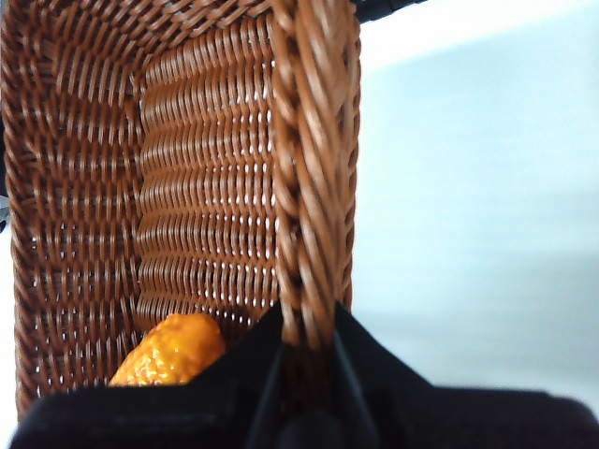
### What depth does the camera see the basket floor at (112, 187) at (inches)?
9.3 in

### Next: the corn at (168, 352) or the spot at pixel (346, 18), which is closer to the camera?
the spot at pixel (346, 18)

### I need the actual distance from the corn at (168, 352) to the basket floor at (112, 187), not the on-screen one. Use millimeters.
111 mm

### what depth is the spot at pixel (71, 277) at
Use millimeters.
222 mm

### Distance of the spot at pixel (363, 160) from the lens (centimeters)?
37.1 cm

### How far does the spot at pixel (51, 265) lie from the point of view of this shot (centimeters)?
21.6 cm

